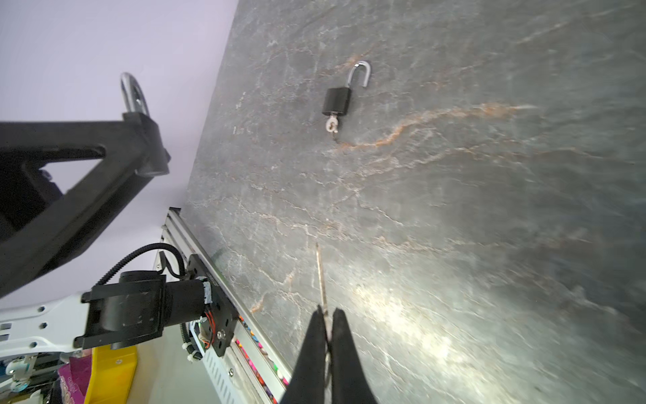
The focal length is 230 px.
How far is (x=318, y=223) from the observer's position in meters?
0.27

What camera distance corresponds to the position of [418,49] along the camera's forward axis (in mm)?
220

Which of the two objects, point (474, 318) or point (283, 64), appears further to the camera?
point (283, 64)

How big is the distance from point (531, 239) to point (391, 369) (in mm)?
143

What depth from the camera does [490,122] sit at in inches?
6.81

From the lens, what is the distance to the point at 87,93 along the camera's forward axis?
45.1cm

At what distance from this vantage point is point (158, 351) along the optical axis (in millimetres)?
511

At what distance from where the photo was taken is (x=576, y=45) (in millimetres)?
148

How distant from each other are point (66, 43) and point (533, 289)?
74.1 cm

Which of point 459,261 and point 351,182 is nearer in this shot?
point 459,261

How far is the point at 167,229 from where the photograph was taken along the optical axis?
23.67 inches

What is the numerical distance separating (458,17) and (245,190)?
0.34 m

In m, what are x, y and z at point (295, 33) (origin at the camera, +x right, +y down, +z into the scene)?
(-0.049, -0.238, 0.359)

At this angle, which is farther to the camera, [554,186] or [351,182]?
[351,182]

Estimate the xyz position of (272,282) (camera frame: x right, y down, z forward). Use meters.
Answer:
(-0.074, 0.111, 0.305)

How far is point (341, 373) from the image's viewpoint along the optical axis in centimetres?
6.3

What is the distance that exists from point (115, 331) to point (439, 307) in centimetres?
36.9

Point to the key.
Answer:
(320, 276)
